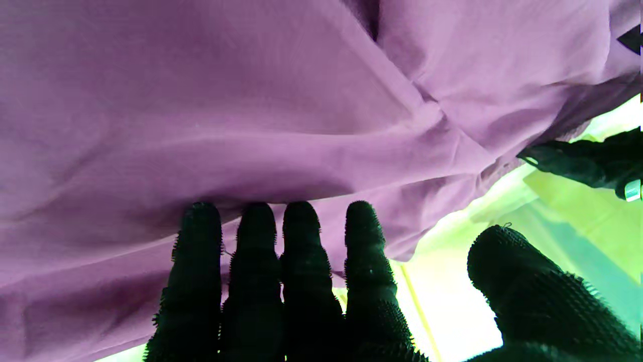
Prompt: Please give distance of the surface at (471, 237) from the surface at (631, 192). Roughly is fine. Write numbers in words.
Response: four hundred eighty-three millimetres

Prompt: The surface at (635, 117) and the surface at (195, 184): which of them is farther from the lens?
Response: the surface at (635, 117)

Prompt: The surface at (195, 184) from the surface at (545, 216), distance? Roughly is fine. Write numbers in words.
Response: eight hundred ninety-four millimetres

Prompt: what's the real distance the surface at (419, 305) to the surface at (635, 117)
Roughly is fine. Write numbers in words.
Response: five hundred twenty-five millimetres

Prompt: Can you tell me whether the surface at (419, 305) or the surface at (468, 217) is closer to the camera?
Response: the surface at (468, 217)

